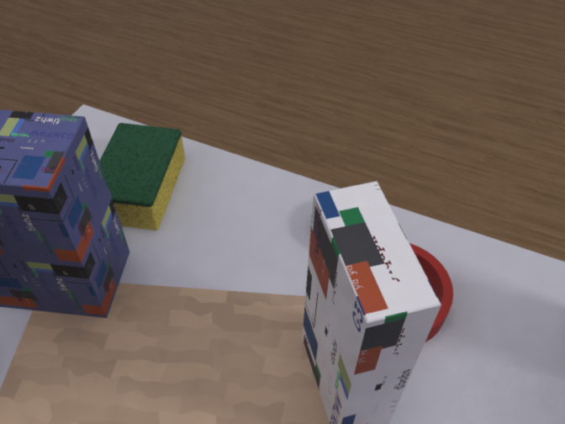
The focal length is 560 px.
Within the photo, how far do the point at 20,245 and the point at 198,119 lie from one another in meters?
1.39

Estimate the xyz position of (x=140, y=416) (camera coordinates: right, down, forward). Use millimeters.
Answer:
(-106, 153, 420)

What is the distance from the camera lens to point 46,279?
43.4 cm

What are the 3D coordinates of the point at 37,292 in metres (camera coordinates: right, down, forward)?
(-0.197, 0.065, 0.451)

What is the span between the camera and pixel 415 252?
1.610 feet

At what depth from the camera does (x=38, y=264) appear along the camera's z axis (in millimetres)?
419

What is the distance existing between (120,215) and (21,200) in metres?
0.16

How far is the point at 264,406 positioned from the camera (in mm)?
426

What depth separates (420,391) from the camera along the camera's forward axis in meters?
0.44

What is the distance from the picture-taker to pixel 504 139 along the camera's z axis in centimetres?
171.0

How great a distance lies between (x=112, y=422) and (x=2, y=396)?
90 mm

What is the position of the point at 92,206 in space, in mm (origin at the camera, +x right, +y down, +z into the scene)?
(-143, -4, 421)

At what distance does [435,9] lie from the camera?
2.18m

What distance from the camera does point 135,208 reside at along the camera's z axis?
20.08 inches

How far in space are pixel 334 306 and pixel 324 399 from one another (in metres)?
0.12

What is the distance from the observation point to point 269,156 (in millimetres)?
1651
